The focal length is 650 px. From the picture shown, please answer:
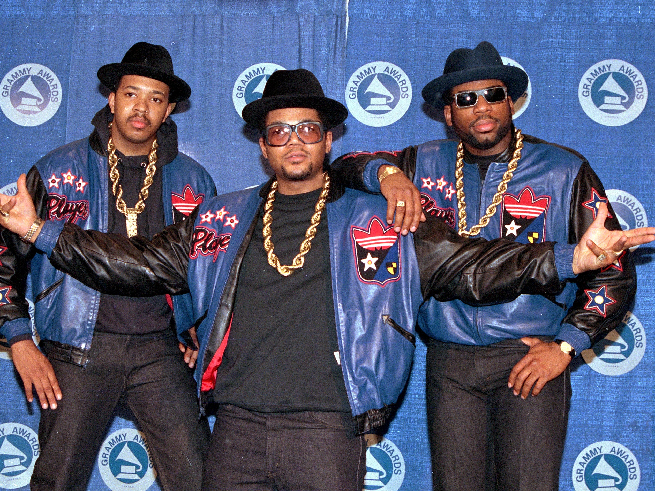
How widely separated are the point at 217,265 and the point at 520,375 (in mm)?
1362

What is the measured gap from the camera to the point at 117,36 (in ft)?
13.4

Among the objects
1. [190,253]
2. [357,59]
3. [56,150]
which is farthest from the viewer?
[357,59]

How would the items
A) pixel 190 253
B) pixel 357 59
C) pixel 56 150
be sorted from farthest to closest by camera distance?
pixel 357 59 > pixel 56 150 > pixel 190 253

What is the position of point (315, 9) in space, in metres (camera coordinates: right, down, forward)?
(-0.07, -1.47, 4.02)

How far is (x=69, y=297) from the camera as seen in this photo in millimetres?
3067

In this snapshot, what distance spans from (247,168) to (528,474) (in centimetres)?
242

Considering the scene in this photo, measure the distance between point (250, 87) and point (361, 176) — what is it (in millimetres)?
1547

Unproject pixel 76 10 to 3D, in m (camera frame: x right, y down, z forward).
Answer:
(-1.60, -1.50, 4.12)

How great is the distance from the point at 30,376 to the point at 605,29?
3.74 metres

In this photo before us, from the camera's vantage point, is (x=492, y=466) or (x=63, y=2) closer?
(x=492, y=466)

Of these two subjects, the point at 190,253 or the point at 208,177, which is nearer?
the point at 190,253

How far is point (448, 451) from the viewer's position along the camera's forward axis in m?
2.82

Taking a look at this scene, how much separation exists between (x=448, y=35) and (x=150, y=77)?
1.83 m

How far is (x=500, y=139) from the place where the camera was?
3094 mm

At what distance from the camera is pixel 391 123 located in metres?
4.04

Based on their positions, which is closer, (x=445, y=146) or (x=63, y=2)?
(x=445, y=146)

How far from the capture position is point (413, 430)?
156 inches

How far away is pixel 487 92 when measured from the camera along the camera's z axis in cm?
309

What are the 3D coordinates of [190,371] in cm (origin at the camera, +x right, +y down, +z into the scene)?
(-71, 65, 334)

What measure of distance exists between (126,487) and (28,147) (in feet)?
7.48

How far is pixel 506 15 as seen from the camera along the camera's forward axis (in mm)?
3956

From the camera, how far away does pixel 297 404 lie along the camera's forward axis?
2429mm
